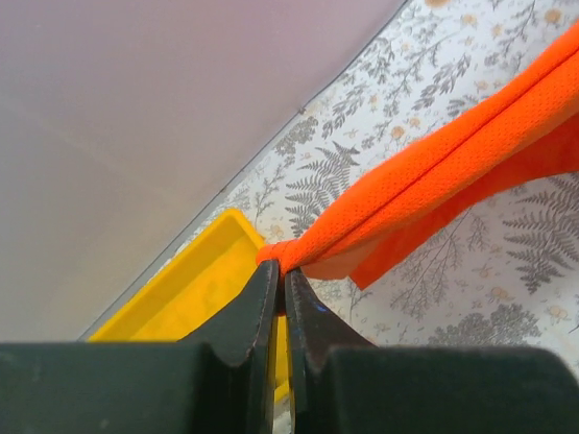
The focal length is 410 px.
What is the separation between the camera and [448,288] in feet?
1.622

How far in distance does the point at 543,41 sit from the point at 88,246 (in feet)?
2.273

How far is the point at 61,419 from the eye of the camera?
3.0 cm

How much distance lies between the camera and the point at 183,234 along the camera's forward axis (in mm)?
692

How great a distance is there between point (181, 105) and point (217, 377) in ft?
1.784

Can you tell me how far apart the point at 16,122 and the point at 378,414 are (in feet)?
1.651

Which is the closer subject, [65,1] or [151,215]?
[65,1]

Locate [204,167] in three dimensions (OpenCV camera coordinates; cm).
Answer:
(-13.2, -7.7, 63.8)

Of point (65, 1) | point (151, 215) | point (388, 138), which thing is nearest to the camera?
point (65, 1)

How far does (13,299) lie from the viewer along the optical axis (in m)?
0.568

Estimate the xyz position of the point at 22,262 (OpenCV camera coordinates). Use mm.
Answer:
(-358, 61, 538)

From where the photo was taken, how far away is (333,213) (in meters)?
0.139

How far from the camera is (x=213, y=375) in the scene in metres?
0.035

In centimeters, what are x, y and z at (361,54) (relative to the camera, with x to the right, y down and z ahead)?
(11.4, -25.7, 65.1)

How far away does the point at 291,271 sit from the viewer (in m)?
0.133

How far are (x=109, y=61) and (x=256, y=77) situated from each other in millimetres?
208

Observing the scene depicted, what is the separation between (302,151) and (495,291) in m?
0.331

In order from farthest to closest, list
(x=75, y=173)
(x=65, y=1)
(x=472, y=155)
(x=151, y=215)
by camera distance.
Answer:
(x=151, y=215) → (x=75, y=173) → (x=65, y=1) → (x=472, y=155)

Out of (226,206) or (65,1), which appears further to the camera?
(226,206)

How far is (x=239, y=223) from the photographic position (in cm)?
56.4

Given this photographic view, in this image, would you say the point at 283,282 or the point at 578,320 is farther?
the point at 578,320

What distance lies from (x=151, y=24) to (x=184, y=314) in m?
0.396

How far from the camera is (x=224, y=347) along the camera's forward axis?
7.4 cm
